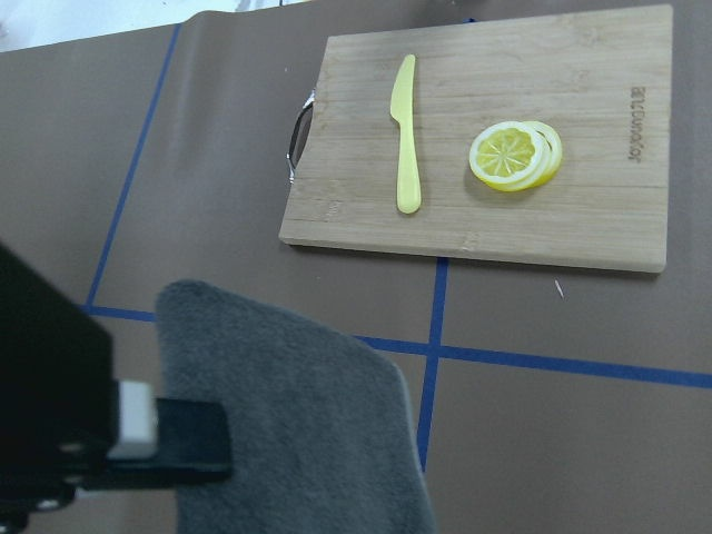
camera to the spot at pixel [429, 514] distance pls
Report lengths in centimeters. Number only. 20.3
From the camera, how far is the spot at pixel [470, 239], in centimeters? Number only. 43.5
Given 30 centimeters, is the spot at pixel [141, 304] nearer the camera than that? no
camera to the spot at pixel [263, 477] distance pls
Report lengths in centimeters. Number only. 16.4
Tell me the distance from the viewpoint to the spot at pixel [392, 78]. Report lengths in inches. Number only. 20.5
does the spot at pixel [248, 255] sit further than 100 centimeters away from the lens no
